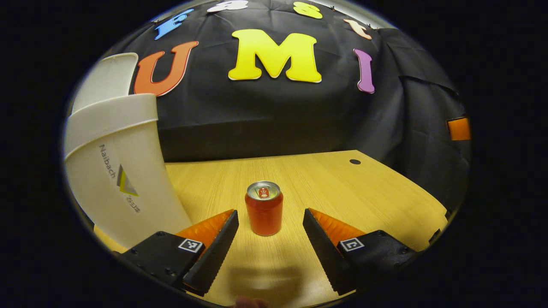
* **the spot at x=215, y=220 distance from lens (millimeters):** 111
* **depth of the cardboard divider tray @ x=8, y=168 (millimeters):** not in the image
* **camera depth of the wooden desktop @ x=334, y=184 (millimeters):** 371
